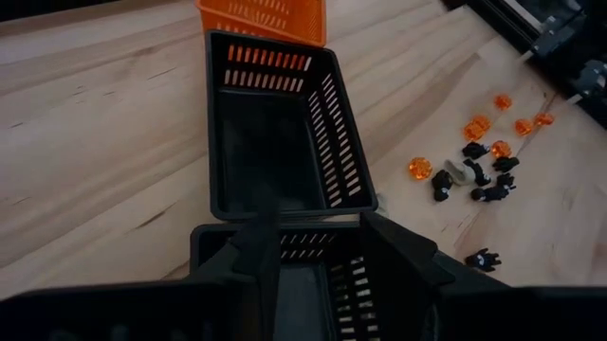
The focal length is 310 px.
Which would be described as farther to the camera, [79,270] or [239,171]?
[239,171]

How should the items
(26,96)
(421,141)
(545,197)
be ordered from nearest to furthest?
(26,96), (421,141), (545,197)

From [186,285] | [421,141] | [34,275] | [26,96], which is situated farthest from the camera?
[421,141]

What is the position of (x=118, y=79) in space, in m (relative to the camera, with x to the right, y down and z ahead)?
(-0.155, -0.078, 0.252)

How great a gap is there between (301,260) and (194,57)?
0.21 m

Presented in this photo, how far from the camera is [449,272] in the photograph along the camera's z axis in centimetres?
6.2

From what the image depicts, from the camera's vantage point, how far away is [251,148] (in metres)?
0.26

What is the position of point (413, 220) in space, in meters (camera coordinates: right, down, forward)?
(0.103, 0.044, 0.291)

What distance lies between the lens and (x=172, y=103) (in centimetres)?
25.9

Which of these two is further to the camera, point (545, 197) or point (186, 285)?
point (545, 197)

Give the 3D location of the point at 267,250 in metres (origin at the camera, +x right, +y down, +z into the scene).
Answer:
(-0.009, 0.018, 0.072)

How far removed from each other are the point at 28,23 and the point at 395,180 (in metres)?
0.35

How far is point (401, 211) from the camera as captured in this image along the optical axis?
0.29m

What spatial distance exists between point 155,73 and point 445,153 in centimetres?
31.0

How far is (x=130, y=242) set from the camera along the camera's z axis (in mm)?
201

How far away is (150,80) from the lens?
262 millimetres

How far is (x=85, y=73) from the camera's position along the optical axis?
0.803 feet

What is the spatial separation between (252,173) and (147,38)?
0.16m

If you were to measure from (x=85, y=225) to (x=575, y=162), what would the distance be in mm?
587

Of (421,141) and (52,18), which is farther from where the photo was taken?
(421,141)

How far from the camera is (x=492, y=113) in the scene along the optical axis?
1.389ft

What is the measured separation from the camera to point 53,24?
0.26 meters

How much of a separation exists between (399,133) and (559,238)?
0.22 m
